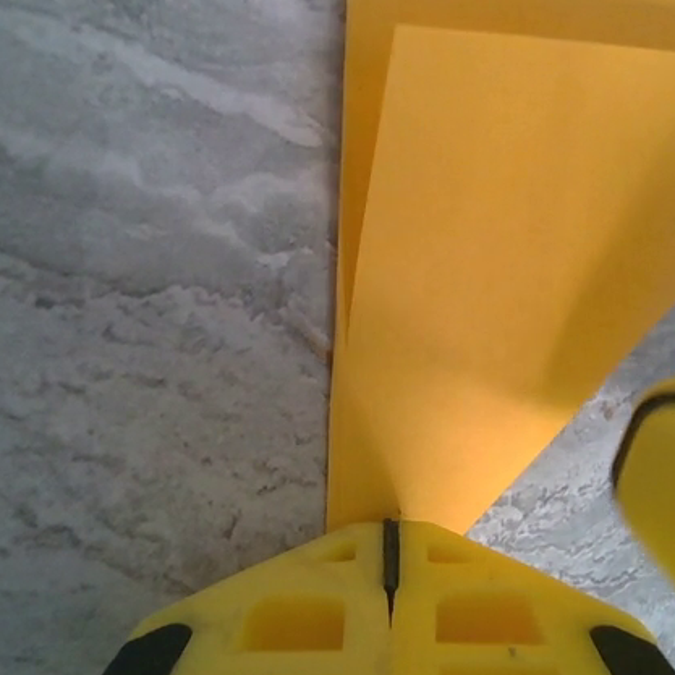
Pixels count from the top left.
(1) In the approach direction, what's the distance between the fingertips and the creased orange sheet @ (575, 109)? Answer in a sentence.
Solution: The along-axis distance from the fingertips to the creased orange sheet @ (575, 109) works out to 0.019 m.
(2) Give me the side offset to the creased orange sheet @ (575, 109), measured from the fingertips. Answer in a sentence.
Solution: For the fingers to line up with the creased orange sheet @ (575, 109), the hand should shift 0.024 m to the right.
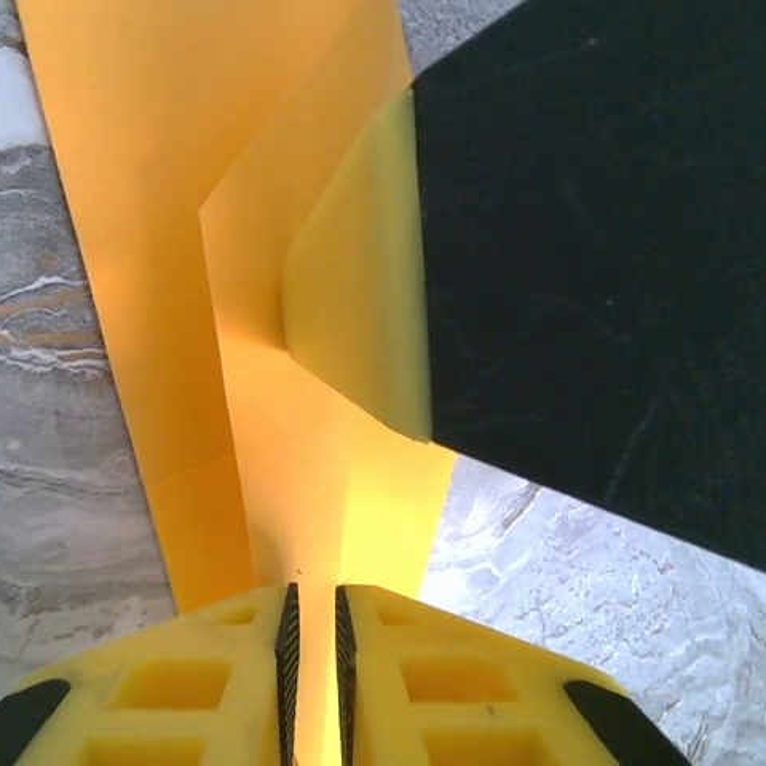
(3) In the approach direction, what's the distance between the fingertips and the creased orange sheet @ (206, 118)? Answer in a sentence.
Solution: The along-axis distance from the fingertips to the creased orange sheet @ (206, 118) works out to 0.056 m.
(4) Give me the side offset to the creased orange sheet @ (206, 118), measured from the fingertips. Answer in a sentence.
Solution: For the fingers to line up with the creased orange sheet @ (206, 118), the hand should shift 0.021 m to the left.
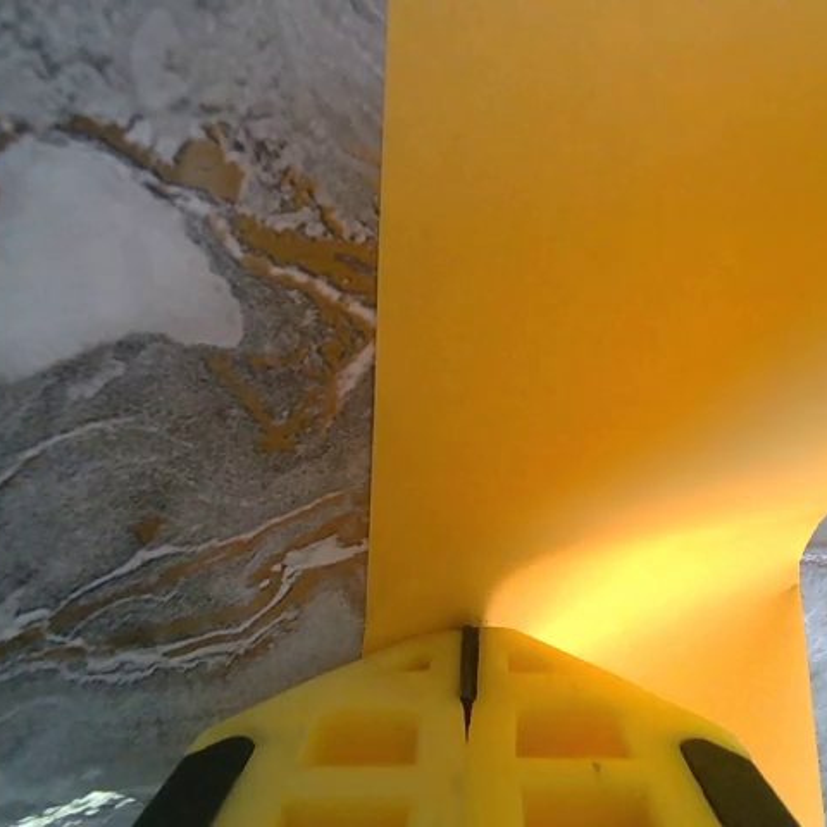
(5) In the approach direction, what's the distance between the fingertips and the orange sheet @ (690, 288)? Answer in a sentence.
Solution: The along-axis distance from the fingertips to the orange sheet @ (690, 288) works out to 0.018 m.
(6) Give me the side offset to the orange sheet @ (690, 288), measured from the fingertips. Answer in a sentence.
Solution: For the fingers to line up with the orange sheet @ (690, 288), the hand should shift 0.029 m to the right.
